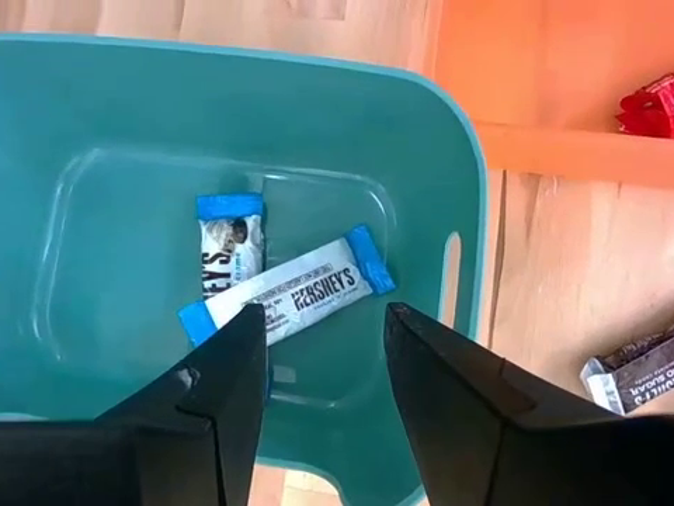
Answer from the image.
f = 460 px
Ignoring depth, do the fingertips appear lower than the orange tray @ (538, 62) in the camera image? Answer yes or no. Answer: Yes
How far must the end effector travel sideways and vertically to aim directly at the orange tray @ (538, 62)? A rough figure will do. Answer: Right 4 inches / up 3 inches
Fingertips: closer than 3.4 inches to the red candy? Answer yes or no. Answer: No
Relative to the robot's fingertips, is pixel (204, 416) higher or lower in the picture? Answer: Lower
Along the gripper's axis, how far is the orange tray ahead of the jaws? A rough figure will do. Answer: 6 inches
